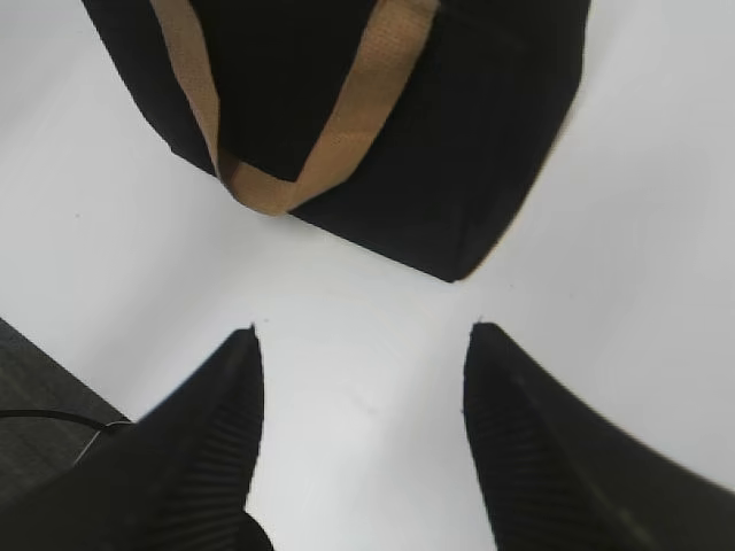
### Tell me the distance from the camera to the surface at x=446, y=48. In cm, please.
21.3 cm

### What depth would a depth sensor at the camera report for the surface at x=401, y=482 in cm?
31.7 cm

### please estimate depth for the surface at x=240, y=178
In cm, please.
33.2 cm

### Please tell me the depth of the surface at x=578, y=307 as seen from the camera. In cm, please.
33.2 cm

